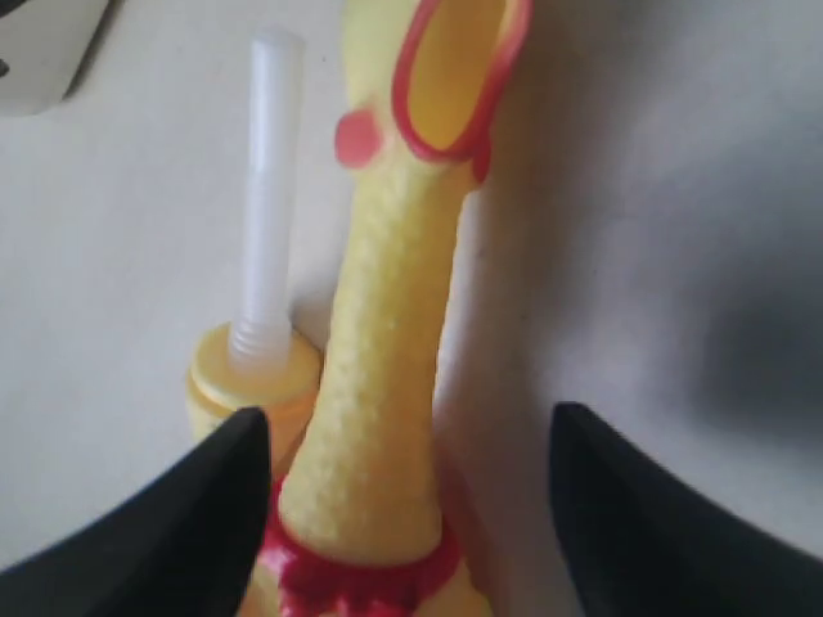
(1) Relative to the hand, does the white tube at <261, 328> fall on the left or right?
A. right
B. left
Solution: B
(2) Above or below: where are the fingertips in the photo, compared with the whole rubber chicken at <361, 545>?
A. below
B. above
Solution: B
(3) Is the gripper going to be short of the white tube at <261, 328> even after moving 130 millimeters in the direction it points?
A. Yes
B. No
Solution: B
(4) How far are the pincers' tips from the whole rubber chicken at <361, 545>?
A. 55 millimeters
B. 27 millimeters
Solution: B
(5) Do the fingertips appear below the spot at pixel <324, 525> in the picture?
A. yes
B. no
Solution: B
